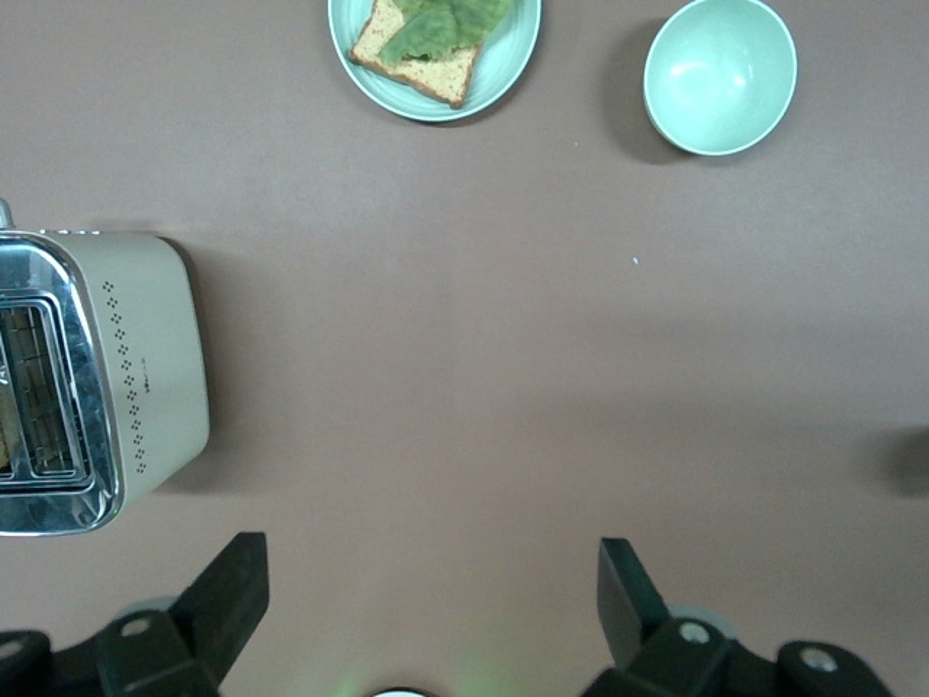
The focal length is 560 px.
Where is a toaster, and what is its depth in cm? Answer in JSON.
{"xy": [105, 414], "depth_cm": 44.8}
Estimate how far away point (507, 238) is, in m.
0.582
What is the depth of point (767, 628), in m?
0.666
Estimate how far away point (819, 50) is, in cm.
54.3
